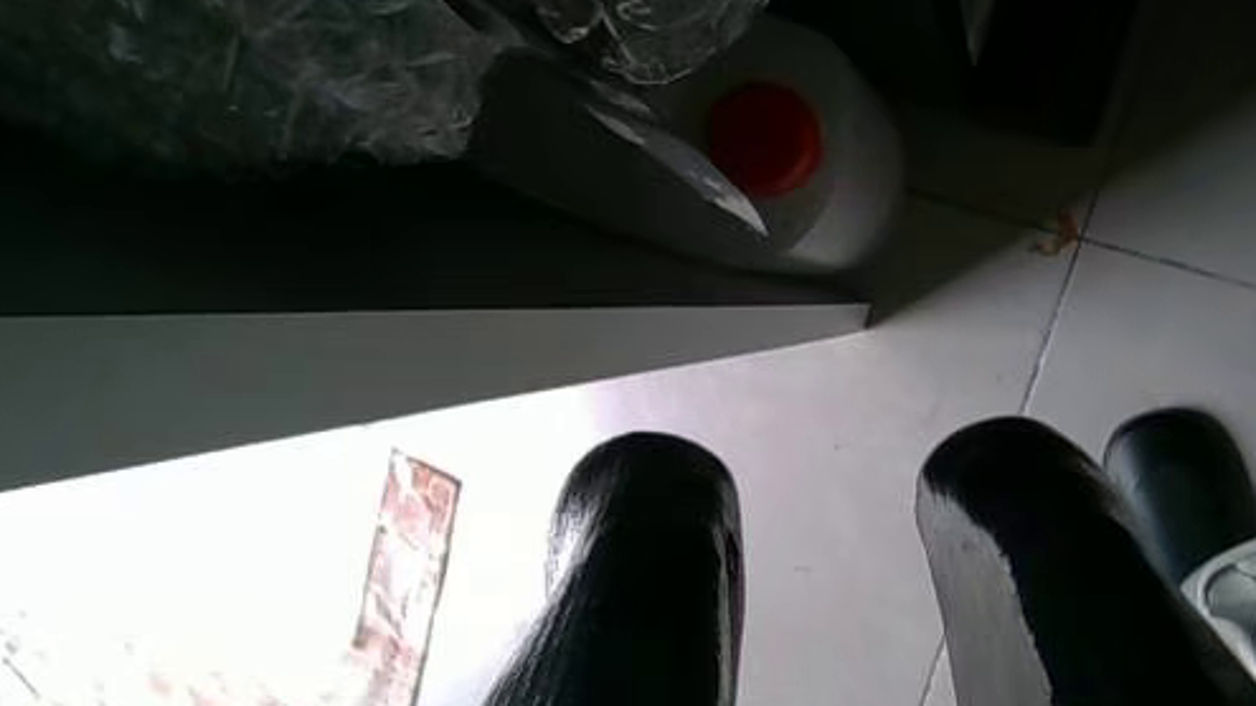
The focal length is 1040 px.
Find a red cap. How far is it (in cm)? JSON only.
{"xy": [754, 140], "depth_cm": 39.5}
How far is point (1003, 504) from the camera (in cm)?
8.4
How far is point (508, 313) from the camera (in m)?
0.187
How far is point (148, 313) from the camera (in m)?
0.114
